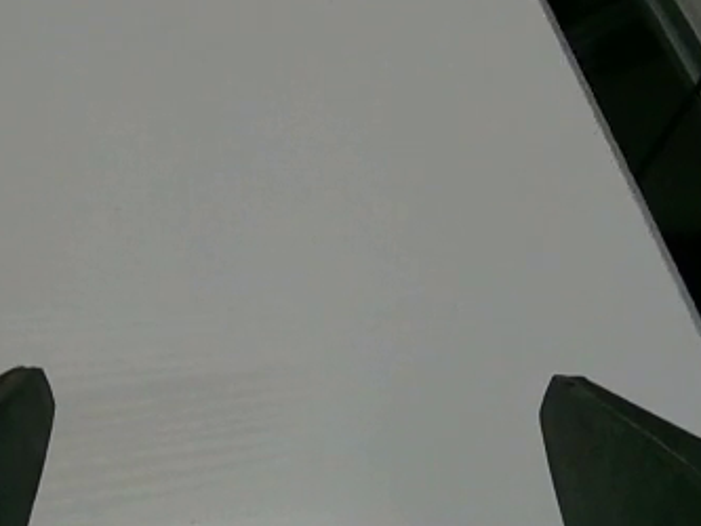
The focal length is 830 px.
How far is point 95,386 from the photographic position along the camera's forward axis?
0.255 metres

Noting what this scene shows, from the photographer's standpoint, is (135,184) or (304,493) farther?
(135,184)

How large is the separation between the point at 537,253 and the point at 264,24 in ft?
0.513

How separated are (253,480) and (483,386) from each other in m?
0.098

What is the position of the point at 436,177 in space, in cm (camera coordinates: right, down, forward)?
(3.6, -3.6, 35.8)

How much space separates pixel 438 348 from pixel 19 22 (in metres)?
0.206

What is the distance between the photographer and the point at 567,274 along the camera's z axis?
35.8 cm

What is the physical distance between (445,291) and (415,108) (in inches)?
3.73

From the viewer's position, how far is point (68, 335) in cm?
26.0

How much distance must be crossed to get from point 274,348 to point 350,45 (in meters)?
0.164

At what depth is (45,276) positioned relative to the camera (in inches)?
10.52

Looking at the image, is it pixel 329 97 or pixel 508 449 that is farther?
pixel 329 97

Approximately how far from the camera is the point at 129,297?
0.275 m

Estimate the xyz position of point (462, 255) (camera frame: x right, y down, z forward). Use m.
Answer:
(0.045, -0.003, 0.340)

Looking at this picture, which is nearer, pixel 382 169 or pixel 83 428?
pixel 83 428

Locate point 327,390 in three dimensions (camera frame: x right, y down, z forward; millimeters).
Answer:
(-8, 44, 285)

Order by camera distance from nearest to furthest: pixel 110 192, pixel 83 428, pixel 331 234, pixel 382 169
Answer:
pixel 83 428
pixel 110 192
pixel 331 234
pixel 382 169

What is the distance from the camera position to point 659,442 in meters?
0.108

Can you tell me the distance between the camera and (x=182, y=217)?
0.299 metres

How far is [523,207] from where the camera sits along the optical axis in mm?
369

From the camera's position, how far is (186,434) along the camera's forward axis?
0.846 feet

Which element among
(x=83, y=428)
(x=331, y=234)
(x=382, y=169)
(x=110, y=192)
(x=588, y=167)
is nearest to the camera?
(x=83, y=428)

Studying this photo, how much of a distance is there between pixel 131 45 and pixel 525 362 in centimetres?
20.2
